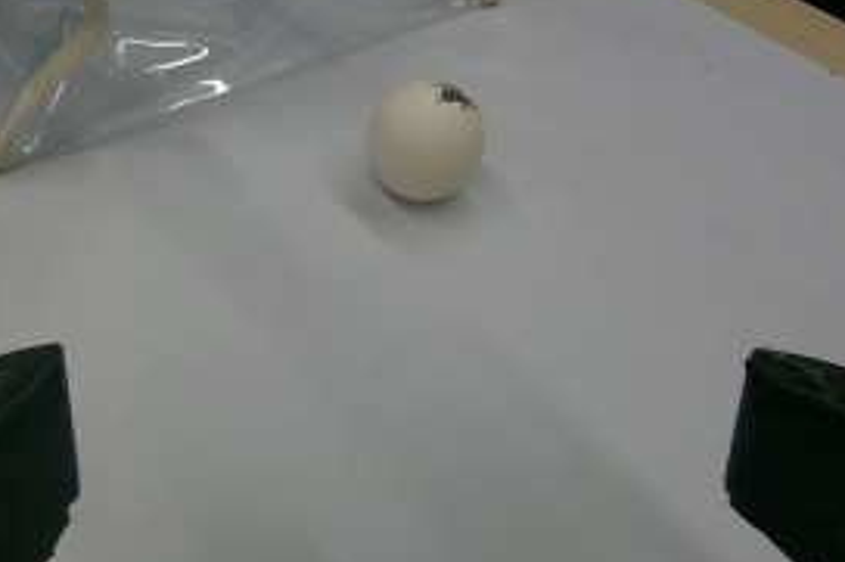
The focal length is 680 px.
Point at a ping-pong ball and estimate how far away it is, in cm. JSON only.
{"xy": [424, 131], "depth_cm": 21.4}
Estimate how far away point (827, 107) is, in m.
0.288
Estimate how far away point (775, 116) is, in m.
0.282
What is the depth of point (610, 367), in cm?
20.2
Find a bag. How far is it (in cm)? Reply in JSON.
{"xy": [128, 32], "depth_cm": 29.6}
